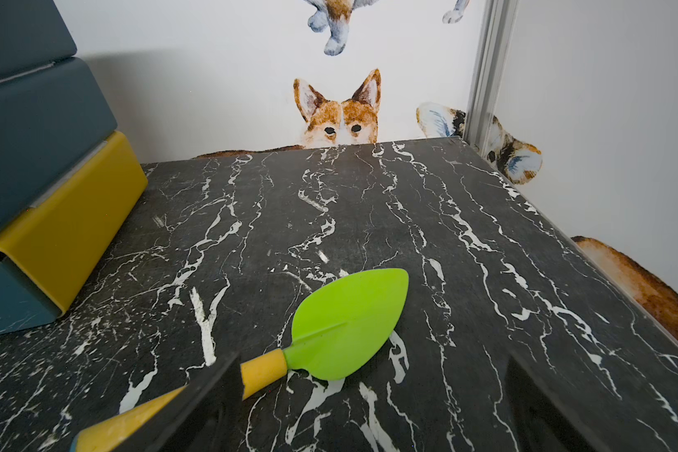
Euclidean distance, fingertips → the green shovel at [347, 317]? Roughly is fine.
The green shovel at [347, 317] is 13 cm away.
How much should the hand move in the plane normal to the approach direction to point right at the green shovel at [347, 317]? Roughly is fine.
Go 2 cm to the left and 8 cm down.
